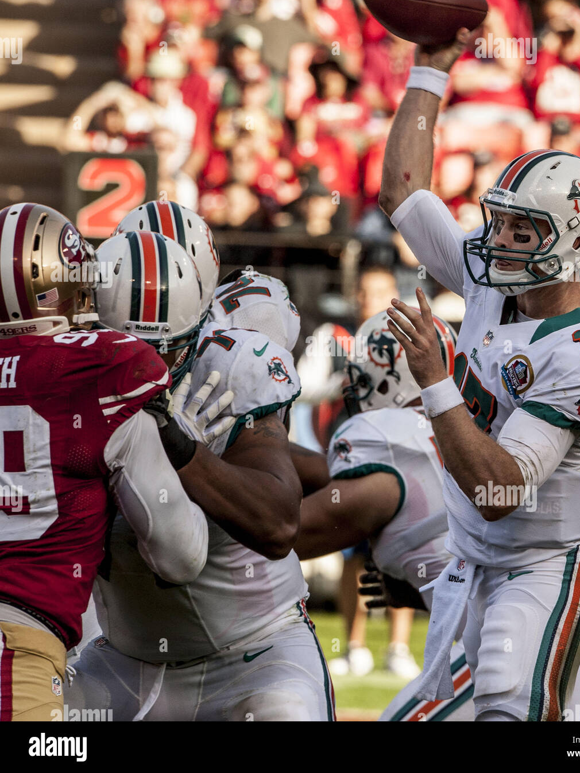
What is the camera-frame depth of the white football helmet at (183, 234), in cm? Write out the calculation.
Opposite edges: (122, 219), (210, 305)
True span across the line of sight ≈ 32.0 cm
Span in the image = √((210 − 122)² + (305 − 219)²) = 123 px
Focal length ≈ 2370 px
Depth = focal length × true span ÷ span in the image = 2370 × 32.0 ÷ 123 = 616.6 cm
